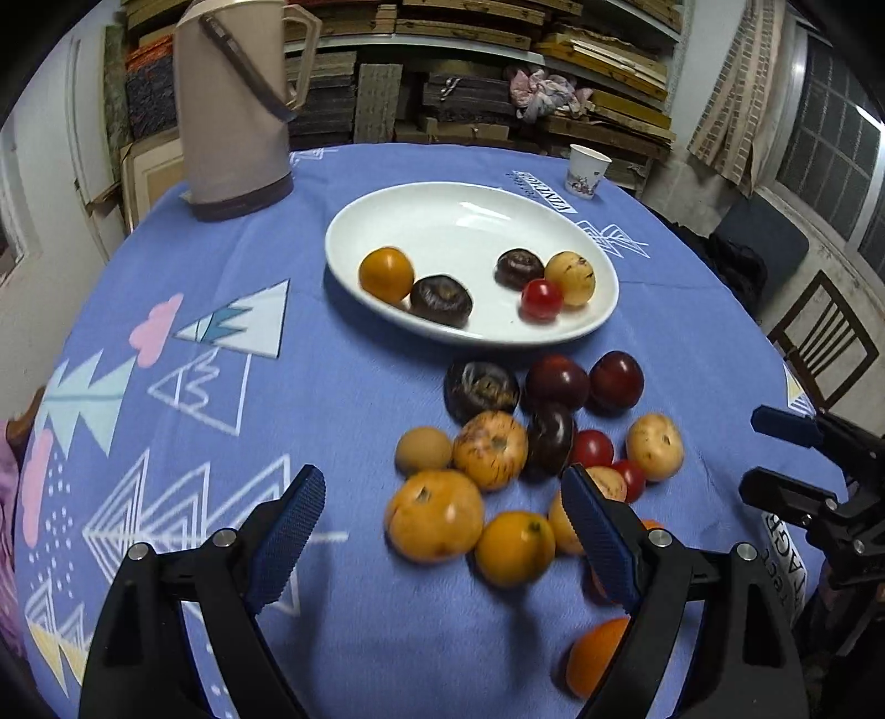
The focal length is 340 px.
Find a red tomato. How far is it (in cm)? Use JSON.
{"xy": [542, 298], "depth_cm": 24.0}
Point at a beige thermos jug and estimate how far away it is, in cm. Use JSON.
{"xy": [228, 133], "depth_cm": 26.2}
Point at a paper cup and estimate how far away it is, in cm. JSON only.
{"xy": [588, 166], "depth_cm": 44.2}
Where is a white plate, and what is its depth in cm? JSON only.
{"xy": [453, 228], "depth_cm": 33.7}
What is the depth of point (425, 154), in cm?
52.5
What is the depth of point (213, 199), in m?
0.321
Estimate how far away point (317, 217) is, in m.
0.348
